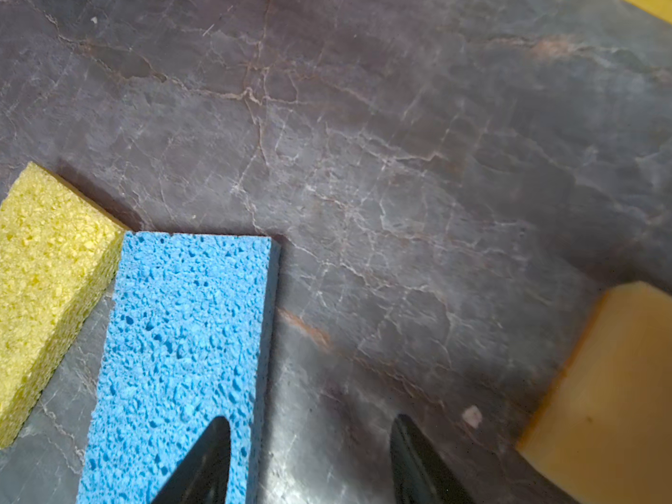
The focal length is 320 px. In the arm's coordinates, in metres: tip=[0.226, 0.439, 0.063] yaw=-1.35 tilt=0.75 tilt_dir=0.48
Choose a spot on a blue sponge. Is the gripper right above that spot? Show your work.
Blue sponge: pixel (179, 351)
Where the gripper would land: (327, 405)
Offset right in the picture: about -0.063 m
Offset up in the picture: about 0.021 m
Picture right, in the arm's axes = (cos(yaw), sin(yaw)) = (cos(-1.35), sin(-1.35)) = (0.219, -0.976)
Picture up, in the arm's axes = (-sin(yaw), cos(yaw)) = (0.976, 0.219)
Move = offset right * picture right + offset up * picture up = -0.063 * (0.219, -0.976) + 0.021 * (0.976, 0.219) = (0.007, 0.066) m
Goal = tip + move = (0.226, 0.439) + (0.007, 0.066) = (0.233, 0.505) m
Length of the move = sqrt(0.007^2 + 0.066^2) = 0.066 m
Lined up (within 0.02 m)? 0.066 >= 0.02, so no
